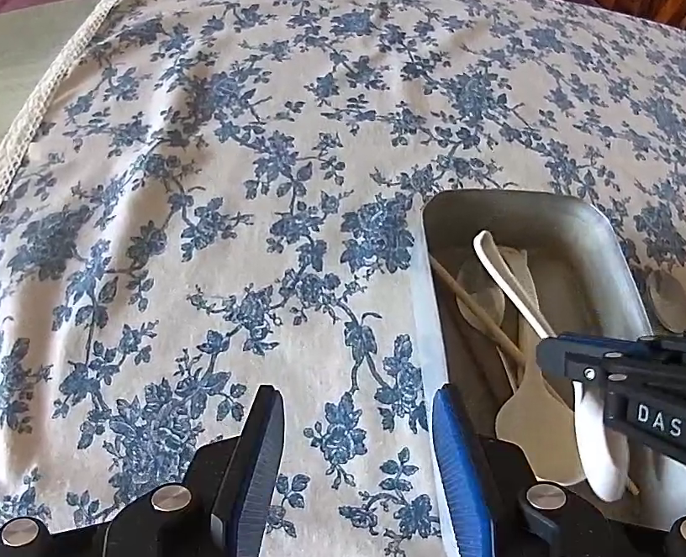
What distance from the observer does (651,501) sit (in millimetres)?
220

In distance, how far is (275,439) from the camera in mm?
114

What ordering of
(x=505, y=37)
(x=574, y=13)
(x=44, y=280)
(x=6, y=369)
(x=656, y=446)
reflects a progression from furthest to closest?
(x=574, y=13)
(x=505, y=37)
(x=44, y=280)
(x=6, y=369)
(x=656, y=446)

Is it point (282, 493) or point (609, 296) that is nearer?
point (282, 493)

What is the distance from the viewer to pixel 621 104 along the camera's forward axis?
1.535 feet

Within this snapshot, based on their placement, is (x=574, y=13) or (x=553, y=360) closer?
(x=553, y=360)

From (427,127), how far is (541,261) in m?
0.15

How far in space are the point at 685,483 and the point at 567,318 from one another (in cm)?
13.4

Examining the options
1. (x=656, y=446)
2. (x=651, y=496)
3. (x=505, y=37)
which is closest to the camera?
(x=656, y=446)

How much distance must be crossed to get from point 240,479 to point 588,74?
56.7 cm

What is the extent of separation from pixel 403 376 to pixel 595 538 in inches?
8.35

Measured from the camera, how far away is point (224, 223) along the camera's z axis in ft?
1.11

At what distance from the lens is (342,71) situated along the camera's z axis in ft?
1.49

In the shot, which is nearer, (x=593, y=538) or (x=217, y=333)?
(x=593, y=538)

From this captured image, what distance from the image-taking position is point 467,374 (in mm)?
281

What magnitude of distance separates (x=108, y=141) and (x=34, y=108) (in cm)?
11.6

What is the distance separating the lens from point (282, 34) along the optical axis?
0.50 m

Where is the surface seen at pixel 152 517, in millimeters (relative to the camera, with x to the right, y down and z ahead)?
(-33, 41, 78)

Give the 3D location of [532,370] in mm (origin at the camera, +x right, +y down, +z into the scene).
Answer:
(102, 50, 264)

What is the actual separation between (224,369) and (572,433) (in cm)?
19.1

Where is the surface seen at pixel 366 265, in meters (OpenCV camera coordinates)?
(0.015, -0.008, 0.325)

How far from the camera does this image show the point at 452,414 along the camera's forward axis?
0.11 metres

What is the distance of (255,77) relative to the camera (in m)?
0.45
